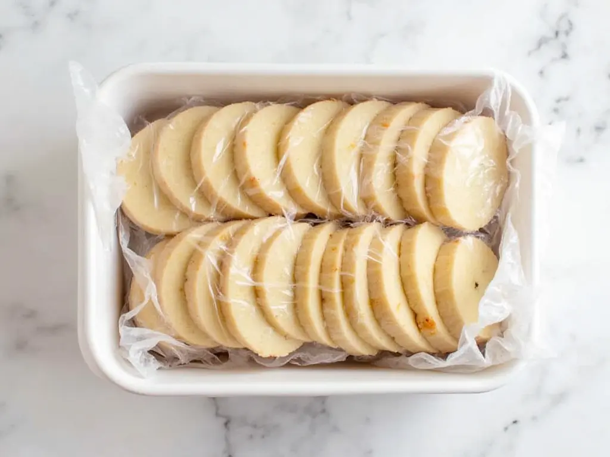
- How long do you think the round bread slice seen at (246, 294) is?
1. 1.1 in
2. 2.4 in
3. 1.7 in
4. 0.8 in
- 2.
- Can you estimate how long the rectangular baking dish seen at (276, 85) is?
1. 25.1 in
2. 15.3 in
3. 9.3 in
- 3.
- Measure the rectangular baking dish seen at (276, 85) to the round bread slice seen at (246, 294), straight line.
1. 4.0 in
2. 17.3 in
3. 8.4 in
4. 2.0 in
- 1.
